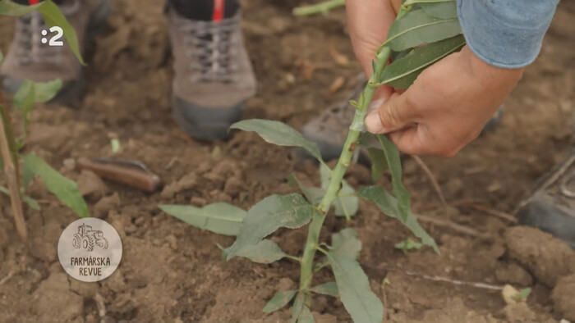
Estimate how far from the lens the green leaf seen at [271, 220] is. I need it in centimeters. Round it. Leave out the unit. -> 101
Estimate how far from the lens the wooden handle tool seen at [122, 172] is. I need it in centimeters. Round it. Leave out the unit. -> 125
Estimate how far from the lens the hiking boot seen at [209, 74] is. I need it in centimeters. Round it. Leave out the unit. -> 143
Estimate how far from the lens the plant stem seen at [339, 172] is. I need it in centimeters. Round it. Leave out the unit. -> 104
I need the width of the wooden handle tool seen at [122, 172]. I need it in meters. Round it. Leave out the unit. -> 0.03
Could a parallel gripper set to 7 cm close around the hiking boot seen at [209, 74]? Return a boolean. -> false
